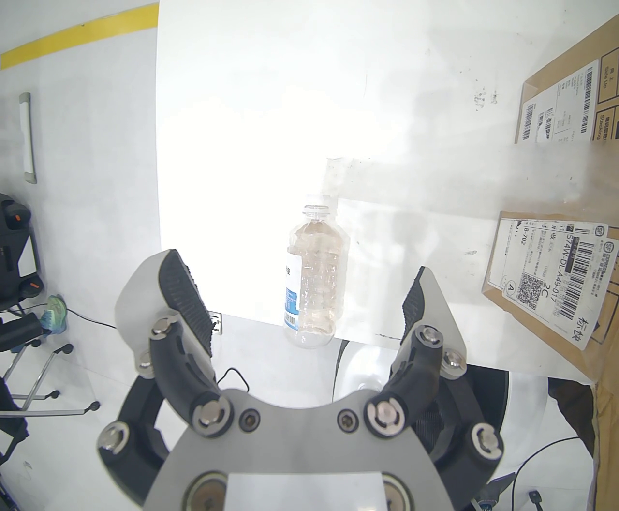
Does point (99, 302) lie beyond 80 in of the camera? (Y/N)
N
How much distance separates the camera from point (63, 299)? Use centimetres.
I'd estimate 130.5 cm.
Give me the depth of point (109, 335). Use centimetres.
Around 128.6 cm.
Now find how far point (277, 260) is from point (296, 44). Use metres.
Best guess: 0.260 m.
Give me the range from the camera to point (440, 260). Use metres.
Somewhere near 0.275 m.
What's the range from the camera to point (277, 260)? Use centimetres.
Point (277, 260) sits about 32.1 cm away.
